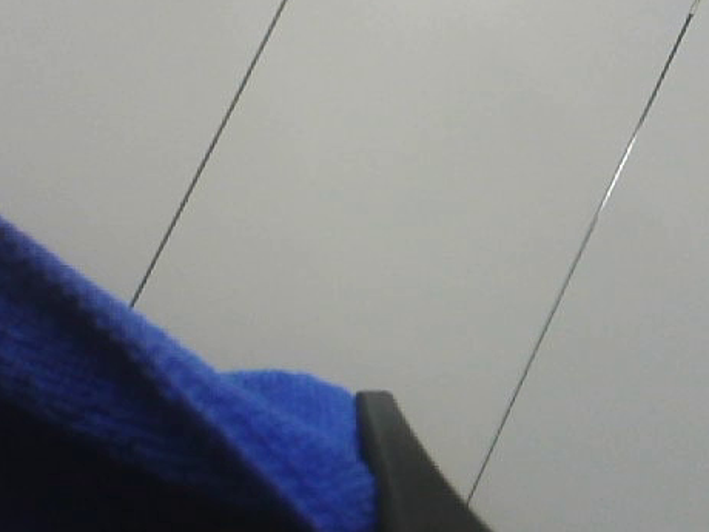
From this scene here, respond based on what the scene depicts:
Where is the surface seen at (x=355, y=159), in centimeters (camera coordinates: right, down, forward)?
(0.1, -10.8, 77.9)

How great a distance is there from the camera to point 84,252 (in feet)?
2.58

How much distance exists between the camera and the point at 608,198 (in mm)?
758

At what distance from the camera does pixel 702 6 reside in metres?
0.78

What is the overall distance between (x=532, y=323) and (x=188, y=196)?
0.37 meters

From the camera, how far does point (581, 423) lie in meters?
0.74

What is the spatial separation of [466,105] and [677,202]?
22.5cm

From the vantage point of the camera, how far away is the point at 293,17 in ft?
2.63

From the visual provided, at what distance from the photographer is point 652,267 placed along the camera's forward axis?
747mm

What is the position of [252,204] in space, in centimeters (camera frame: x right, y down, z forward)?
(-10.4, -6.3, 78.1)

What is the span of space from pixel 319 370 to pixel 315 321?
49 mm

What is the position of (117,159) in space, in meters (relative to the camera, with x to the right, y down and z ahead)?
(-0.244, -0.110, 0.793)

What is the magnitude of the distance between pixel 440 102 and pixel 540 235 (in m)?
0.17

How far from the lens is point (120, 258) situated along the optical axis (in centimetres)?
78.3

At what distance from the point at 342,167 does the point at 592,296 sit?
0.902ft

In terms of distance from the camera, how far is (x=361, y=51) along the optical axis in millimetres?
793

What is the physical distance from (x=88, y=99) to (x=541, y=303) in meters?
0.51

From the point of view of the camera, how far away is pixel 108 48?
0.81 metres
